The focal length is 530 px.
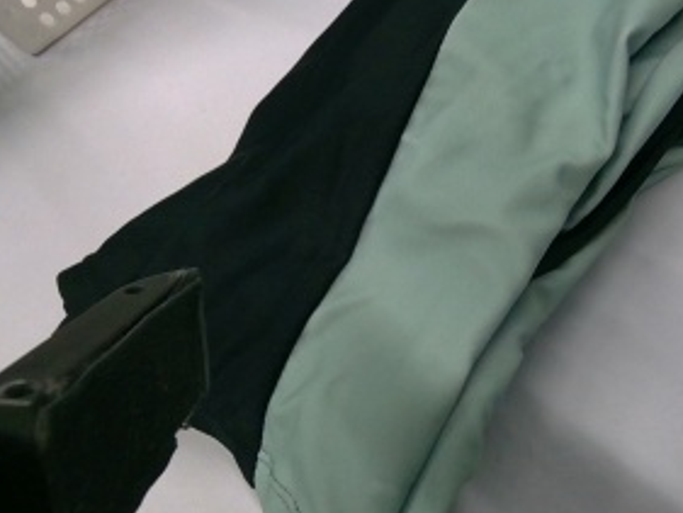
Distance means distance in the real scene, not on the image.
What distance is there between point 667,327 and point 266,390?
117mm

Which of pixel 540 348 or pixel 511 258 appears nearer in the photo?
pixel 511 258

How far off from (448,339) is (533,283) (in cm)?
3.0

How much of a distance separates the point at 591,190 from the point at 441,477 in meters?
0.084

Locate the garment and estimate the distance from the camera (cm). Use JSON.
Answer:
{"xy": [443, 234], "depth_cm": 13.8}

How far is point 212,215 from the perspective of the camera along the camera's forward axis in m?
0.181

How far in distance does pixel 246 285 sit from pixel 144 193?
0.138m

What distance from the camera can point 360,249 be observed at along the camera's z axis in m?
0.153

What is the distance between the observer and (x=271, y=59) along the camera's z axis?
0.294 meters

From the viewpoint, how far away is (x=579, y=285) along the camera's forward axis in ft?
0.533

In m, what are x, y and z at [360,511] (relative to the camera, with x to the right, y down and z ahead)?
(0.005, 0.058, 0.121)

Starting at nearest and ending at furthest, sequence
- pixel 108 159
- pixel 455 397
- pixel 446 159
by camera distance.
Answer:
1. pixel 455 397
2. pixel 446 159
3. pixel 108 159

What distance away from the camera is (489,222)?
0.434ft

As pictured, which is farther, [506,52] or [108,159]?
[108,159]

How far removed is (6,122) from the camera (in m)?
0.376

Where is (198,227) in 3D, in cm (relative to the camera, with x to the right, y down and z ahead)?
(-4.7, -1.0, 18.3)

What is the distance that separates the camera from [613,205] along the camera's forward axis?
5.51 inches

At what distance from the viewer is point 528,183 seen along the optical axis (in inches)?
5.22
